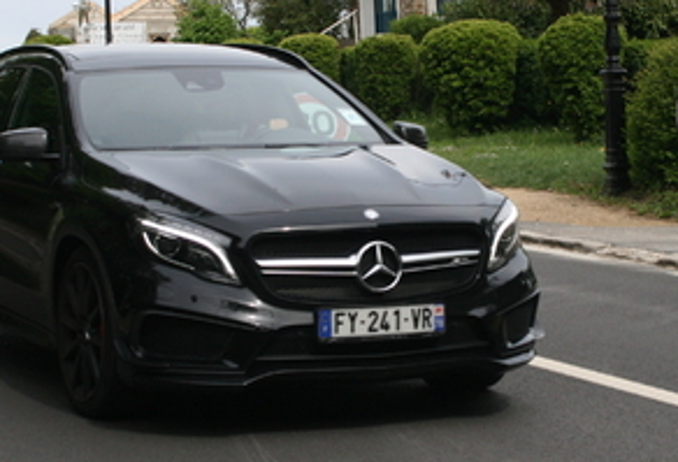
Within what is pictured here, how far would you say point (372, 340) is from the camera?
6710mm

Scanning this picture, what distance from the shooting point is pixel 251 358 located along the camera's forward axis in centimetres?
663

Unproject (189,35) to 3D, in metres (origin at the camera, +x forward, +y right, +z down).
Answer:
(64.74, -5.77, -7.52)

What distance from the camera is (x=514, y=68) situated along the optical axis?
28496mm

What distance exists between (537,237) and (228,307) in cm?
871

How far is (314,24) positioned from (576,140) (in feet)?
144

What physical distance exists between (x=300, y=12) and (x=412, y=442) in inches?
2492

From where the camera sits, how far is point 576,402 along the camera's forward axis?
299 inches

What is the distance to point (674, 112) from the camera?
1682 cm

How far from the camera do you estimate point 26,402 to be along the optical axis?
7781mm

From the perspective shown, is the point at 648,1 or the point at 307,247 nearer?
the point at 307,247

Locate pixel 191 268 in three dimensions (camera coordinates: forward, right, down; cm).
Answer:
(668, -58, 15)

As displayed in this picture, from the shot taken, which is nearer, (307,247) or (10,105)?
(307,247)

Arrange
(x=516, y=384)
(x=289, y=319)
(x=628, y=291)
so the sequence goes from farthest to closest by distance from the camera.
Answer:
(x=628, y=291)
(x=516, y=384)
(x=289, y=319)

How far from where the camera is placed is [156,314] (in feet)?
22.0

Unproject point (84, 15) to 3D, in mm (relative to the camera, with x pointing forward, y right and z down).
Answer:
(63683, -9624, -8180)

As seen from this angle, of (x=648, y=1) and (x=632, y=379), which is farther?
(x=648, y=1)

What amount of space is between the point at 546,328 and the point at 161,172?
3.34 m

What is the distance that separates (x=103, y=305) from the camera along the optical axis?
7.05 metres

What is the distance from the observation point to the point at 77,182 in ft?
24.6

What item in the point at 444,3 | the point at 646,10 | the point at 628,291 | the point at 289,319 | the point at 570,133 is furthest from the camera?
the point at 444,3

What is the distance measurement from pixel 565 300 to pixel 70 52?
4000mm

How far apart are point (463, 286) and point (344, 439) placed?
0.79 meters
